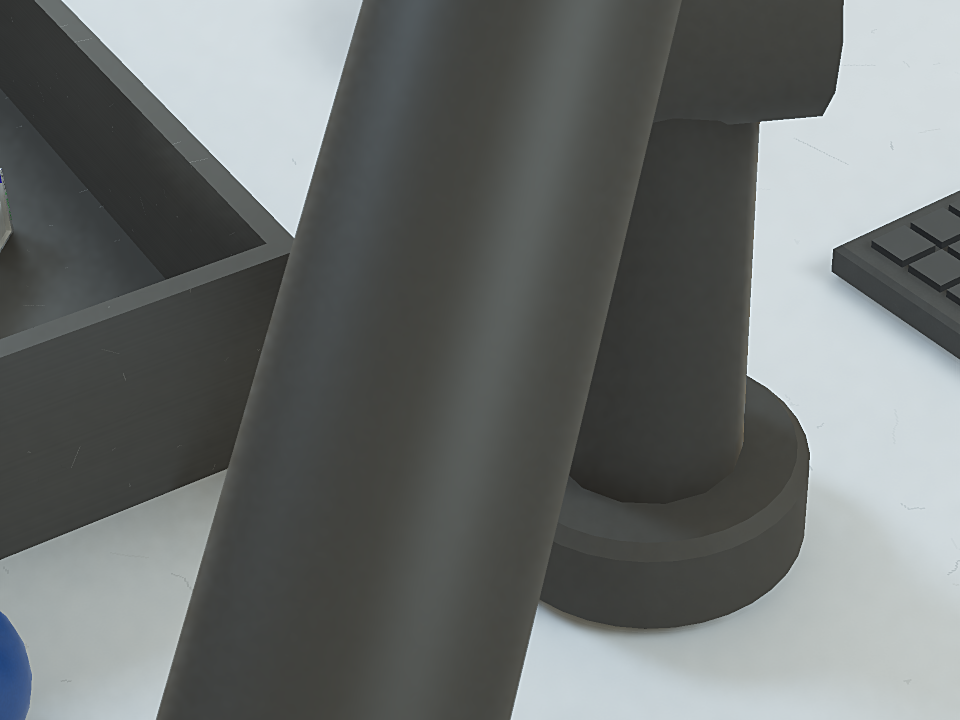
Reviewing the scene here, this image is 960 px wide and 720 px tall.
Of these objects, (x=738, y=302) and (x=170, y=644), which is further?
(x=170, y=644)

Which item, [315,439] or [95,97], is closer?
[315,439]

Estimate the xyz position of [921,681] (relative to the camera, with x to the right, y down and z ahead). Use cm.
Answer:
(12.8, 9.3, 62.9)

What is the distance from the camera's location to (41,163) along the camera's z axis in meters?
0.863

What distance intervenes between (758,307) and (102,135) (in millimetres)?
250

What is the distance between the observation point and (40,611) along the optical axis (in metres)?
0.665

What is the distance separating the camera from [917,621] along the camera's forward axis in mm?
648

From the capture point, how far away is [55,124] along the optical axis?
85.5 cm

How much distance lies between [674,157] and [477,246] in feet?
0.700

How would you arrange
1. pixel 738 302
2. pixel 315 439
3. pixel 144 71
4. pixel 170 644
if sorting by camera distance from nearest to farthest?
pixel 315 439
pixel 738 302
pixel 170 644
pixel 144 71

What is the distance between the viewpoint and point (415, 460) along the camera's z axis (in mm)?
352

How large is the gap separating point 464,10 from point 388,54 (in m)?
0.016

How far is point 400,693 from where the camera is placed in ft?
1.122

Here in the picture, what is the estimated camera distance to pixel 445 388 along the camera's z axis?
35.6 centimetres

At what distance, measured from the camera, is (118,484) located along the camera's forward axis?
0.694 m

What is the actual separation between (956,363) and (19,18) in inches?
15.10

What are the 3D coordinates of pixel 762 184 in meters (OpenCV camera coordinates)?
(0.109, -0.068, 0.838)

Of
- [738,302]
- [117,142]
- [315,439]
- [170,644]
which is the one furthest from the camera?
[117,142]

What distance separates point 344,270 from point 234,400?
0.341 m

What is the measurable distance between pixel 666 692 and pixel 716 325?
0.358 ft

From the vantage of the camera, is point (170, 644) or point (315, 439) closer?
point (315, 439)

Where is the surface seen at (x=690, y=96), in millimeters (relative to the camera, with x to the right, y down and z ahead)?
(53, -67, 550)

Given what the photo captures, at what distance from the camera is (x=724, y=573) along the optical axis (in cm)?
63.6
